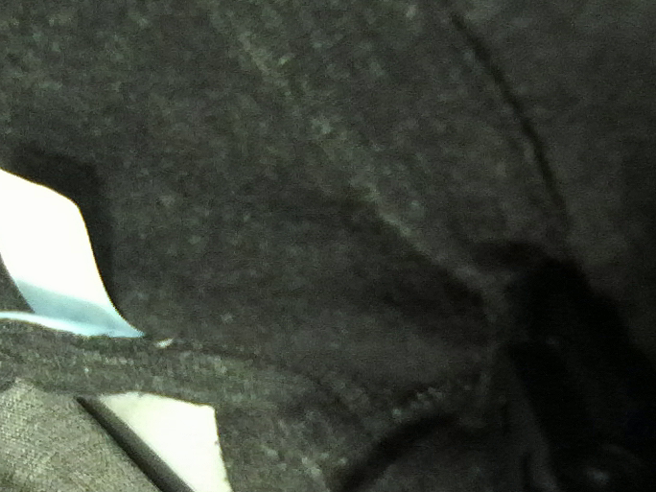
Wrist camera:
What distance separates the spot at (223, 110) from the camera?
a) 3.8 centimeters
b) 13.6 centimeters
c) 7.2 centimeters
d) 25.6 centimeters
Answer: b
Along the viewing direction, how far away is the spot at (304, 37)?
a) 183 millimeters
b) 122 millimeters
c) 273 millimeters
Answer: b
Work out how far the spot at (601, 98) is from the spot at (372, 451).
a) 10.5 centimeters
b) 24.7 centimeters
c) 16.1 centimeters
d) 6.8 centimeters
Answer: d
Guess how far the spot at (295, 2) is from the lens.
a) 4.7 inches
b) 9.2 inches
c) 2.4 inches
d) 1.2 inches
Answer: a
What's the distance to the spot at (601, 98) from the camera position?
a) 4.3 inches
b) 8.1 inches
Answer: a
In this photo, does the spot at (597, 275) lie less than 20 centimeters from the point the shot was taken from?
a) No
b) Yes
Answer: b
